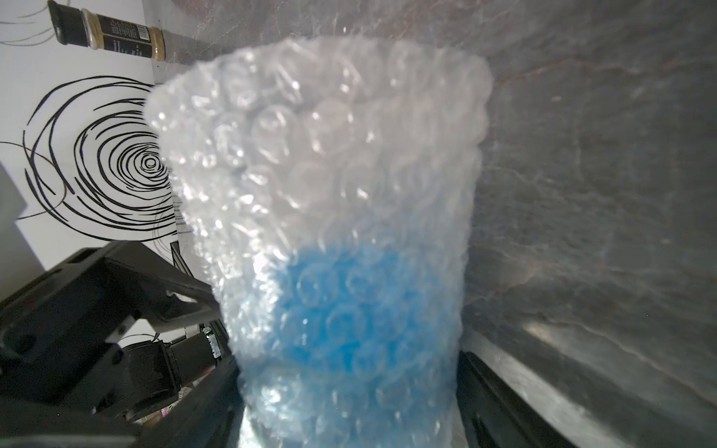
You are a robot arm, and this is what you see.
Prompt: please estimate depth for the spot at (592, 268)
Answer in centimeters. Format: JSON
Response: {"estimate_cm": 7.7}

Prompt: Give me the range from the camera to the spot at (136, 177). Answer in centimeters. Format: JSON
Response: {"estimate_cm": 52.8}

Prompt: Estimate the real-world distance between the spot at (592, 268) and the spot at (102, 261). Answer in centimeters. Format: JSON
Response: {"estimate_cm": 23.6}

